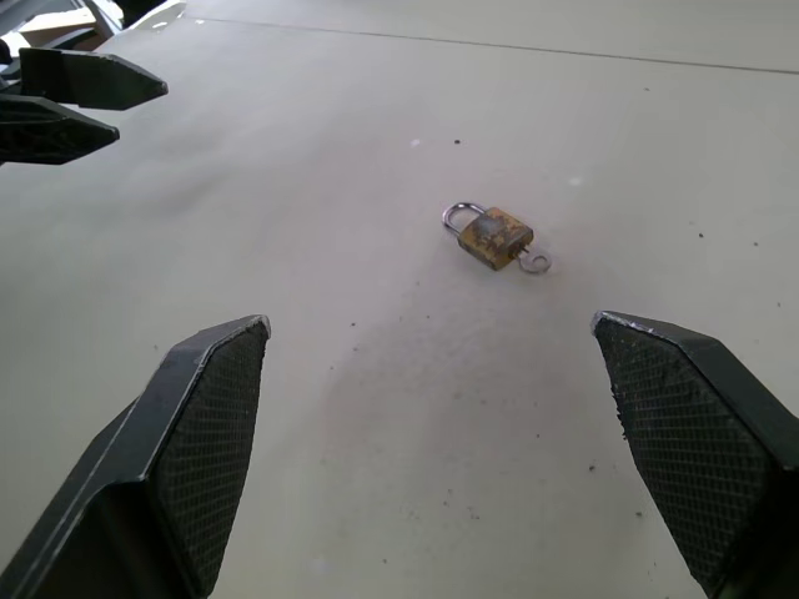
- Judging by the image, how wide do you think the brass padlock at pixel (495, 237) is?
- I'd estimate 0.9 inches.
